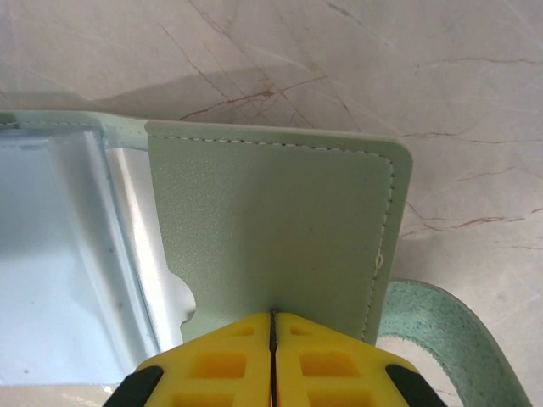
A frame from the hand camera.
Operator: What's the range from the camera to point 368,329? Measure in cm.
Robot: Approx. 8.4 centimeters
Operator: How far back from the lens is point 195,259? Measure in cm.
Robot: Approx. 8.4 centimeters
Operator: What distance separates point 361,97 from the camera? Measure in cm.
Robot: Approx. 7.8 centimeters
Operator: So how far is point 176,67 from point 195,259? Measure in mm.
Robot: Approx. 47 millimeters
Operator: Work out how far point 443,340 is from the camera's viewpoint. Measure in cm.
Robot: Approx. 9.2 centimeters
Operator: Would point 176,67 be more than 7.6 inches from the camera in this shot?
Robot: No
